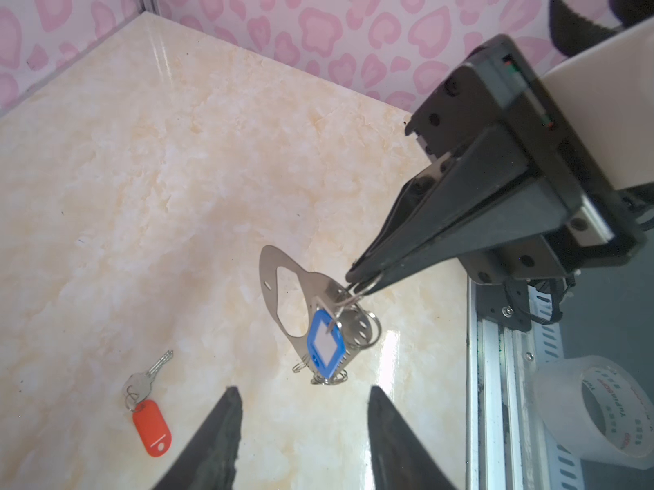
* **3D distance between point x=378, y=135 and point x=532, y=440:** 45.7 cm
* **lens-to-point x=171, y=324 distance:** 29.0 cm
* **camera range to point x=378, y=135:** 51.6 cm
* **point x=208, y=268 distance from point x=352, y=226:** 20.8 cm
